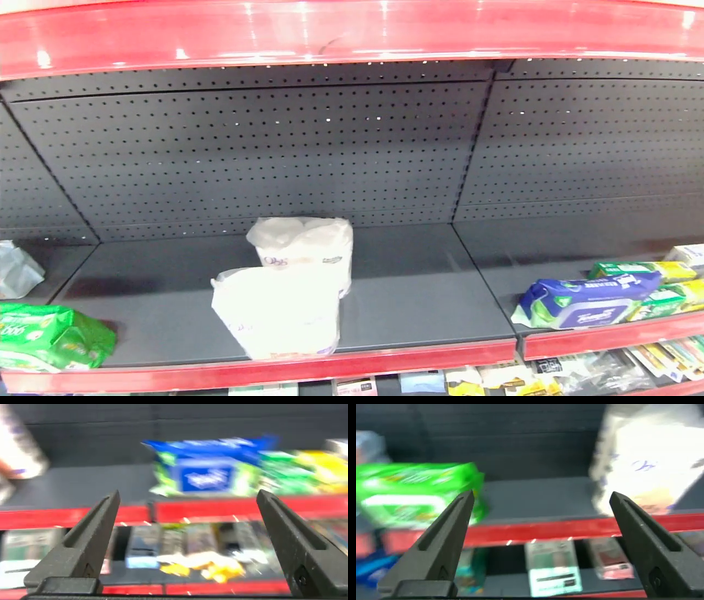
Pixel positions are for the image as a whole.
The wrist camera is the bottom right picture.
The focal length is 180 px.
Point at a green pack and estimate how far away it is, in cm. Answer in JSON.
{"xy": [416, 497], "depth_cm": 26.9}
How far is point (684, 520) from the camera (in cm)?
33.6
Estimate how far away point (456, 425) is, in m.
0.504
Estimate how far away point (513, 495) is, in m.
0.397
